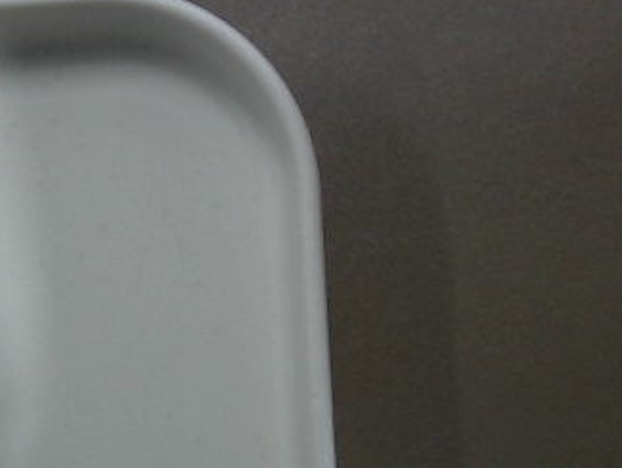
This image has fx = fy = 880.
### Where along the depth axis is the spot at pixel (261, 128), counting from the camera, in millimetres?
Roughly 151 mm from the viewpoint.

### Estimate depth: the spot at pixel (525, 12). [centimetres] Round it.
Close to 15 cm.

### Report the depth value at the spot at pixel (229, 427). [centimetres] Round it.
Estimated at 15 cm.

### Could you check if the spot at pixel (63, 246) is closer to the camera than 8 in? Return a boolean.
True

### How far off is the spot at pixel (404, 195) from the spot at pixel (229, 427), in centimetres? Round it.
It comes to 5 cm.

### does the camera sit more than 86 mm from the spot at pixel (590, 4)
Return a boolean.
True

